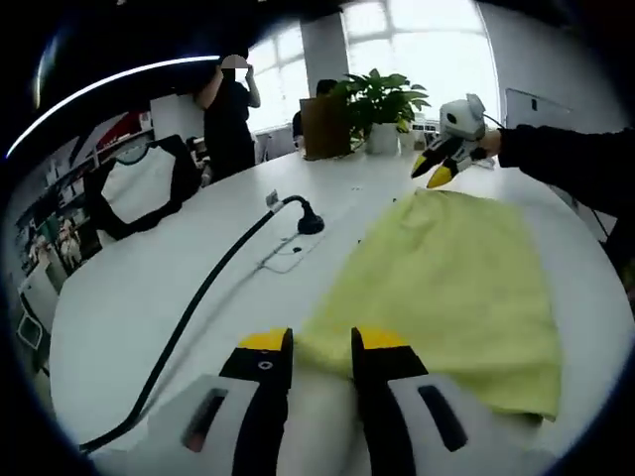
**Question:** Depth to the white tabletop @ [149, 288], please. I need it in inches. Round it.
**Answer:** Its depth is about 8 in.

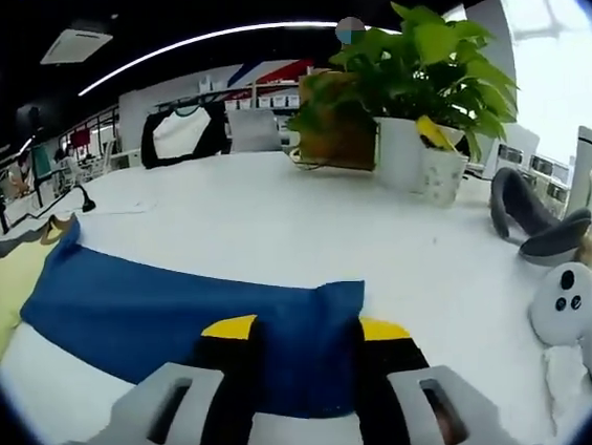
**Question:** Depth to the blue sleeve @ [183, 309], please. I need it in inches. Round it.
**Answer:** Its depth is about 5 in.

